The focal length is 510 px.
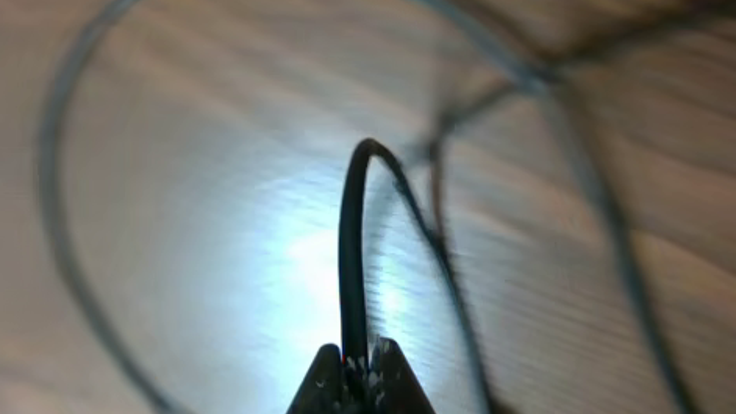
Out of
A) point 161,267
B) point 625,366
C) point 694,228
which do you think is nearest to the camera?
point 694,228

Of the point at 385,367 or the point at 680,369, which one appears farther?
the point at 680,369

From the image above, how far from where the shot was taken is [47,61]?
0.214 metres

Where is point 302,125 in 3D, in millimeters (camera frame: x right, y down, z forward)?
(-25, -31, 192)

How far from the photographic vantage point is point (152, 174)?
0.217 meters

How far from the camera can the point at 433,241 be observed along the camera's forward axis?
0.192 metres

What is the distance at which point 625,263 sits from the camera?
176mm

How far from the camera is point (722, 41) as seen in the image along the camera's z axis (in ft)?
0.488

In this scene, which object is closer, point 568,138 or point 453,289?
point 568,138

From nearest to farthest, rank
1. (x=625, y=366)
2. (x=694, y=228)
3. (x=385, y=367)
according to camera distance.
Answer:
(x=385, y=367), (x=694, y=228), (x=625, y=366)

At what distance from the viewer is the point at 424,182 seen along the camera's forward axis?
18.6 cm

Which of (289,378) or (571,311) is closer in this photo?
(571,311)

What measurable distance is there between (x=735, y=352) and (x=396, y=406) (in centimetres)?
16.3

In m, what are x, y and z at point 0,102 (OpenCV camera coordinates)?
(-0.171, -0.049, 0.228)

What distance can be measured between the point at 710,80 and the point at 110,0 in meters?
0.213

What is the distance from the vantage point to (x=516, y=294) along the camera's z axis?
19.0 cm

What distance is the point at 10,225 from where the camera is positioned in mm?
252

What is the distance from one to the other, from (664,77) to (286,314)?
6.54 inches

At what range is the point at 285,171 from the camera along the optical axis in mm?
200

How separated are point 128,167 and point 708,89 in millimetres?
218

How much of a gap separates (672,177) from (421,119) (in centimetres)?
8.2

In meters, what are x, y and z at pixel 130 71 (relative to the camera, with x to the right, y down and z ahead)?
(-0.097, -0.056, 0.204)

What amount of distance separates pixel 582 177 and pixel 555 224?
0.73 inches
